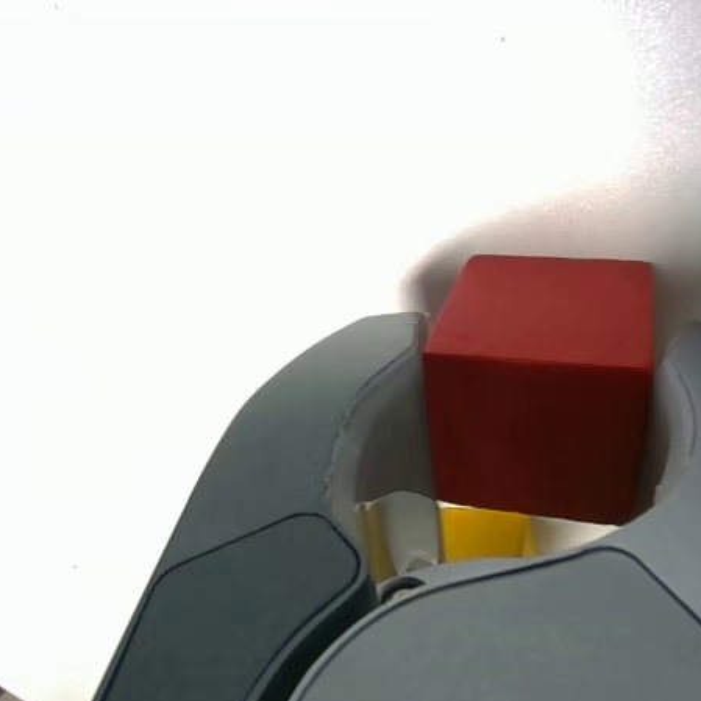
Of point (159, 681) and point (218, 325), point (218, 325) is lower.
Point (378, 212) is 0.000 m above the work surface.
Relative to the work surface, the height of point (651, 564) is 0.084 m.
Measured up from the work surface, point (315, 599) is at 0.094 m.
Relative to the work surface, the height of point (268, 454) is 0.074 m.
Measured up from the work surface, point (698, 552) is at 0.082 m.
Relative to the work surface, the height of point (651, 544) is 0.082 m.
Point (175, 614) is 0.099 m above the work surface.
